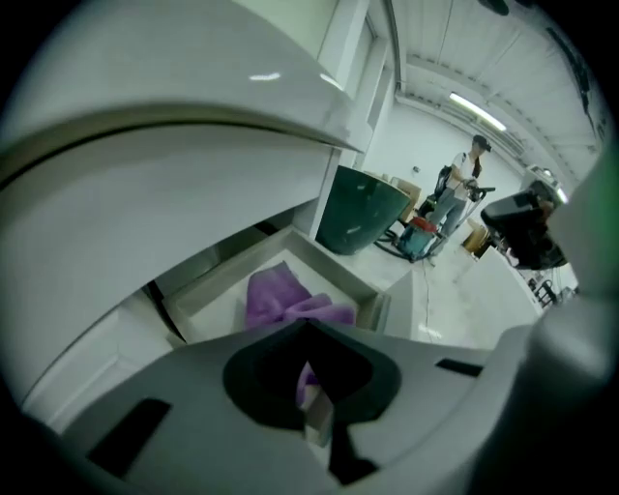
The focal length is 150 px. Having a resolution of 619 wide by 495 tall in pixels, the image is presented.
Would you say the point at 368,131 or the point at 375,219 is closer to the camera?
the point at 368,131

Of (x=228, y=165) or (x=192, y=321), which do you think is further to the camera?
(x=192, y=321)

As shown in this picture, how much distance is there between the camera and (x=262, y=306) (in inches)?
7.81

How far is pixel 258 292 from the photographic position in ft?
0.712

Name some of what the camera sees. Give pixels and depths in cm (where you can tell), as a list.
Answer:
- cloth [279, 297]: 22.2 cm
- drawer [233, 281]: 21.8 cm
- person [466, 175]

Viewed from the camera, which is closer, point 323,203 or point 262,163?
point 262,163

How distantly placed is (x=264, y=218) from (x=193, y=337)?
0.173 meters

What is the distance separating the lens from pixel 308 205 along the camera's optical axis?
0.933 feet

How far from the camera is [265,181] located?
0.406 ft

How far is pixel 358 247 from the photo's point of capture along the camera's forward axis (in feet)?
3.368

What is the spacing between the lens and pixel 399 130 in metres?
2.503

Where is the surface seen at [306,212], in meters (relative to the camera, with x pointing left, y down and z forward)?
(0.002, -0.074, 0.295)

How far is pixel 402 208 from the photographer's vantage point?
2.372 feet

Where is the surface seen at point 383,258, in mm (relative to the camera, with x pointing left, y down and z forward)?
(-720, 102, 1279)

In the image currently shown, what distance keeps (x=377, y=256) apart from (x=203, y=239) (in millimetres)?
1386

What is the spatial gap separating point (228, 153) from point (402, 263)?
1601 millimetres

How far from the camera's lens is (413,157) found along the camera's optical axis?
106.58 inches

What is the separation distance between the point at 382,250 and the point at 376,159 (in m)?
2.918
